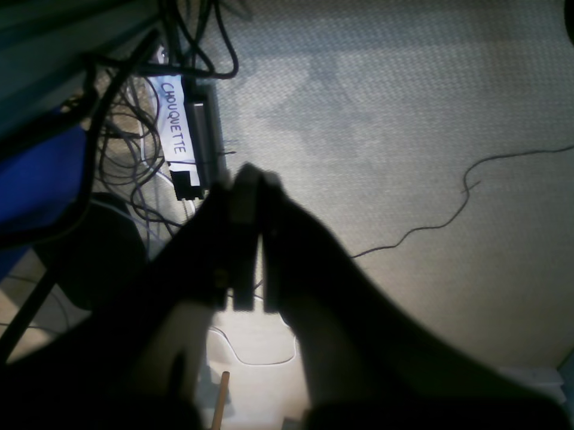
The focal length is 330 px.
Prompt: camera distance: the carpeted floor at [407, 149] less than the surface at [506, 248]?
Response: Yes.

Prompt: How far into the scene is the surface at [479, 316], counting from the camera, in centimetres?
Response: Approximately 109.6 cm.

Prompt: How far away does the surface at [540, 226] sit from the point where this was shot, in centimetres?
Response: Maybe 88.7 cm.

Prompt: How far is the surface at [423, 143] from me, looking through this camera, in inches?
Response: Roughly 28.3 in.

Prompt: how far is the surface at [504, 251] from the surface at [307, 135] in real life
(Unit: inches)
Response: Looks like 25.4 in.

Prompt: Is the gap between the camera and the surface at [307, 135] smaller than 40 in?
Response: Yes.

